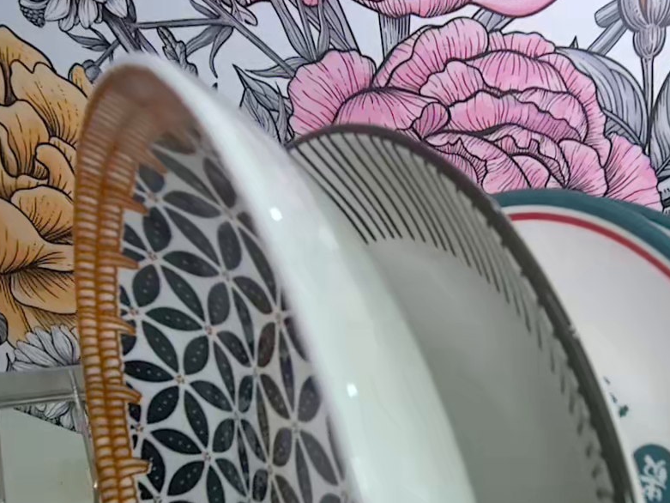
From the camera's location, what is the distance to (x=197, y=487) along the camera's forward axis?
21.0 centimetres

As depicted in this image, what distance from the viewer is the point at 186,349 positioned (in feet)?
0.662

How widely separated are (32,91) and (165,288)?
1.390 ft

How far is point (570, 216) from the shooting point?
17.4cm

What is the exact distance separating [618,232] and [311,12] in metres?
0.358

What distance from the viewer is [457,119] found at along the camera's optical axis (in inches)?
17.88

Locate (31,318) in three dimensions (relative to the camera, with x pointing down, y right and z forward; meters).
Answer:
(0.064, -0.270, 0.640)

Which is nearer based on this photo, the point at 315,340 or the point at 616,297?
the point at 315,340

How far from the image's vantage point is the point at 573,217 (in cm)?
17.3

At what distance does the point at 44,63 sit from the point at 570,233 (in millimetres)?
489

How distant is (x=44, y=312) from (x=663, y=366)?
601 mm

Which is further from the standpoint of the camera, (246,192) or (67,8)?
(67,8)

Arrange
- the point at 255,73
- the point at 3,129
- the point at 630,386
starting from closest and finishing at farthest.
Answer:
the point at 630,386 < the point at 255,73 < the point at 3,129

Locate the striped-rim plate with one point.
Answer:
(490, 306)

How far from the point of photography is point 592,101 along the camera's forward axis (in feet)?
1.366

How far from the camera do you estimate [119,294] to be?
20.3 cm

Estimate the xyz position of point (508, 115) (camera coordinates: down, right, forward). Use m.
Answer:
(-0.098, 0.136, 0.440)

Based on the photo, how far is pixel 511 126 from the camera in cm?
44.1
